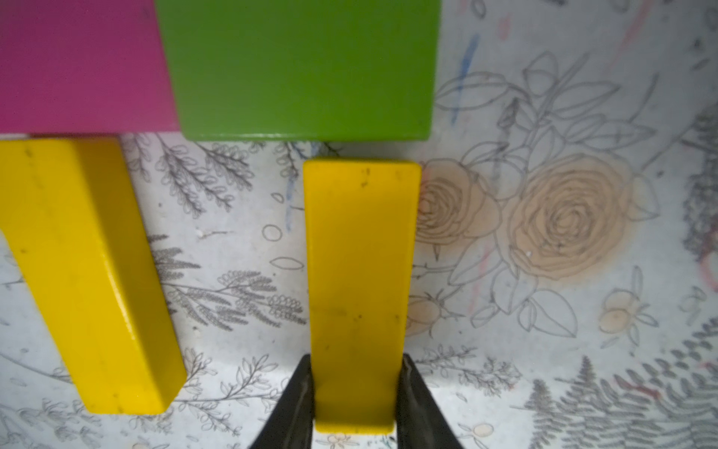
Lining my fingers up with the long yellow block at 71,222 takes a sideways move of 0.08 metres left.
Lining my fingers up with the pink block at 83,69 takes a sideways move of 0.06 metres left.
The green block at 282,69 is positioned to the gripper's left.
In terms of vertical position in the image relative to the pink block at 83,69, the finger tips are further down.
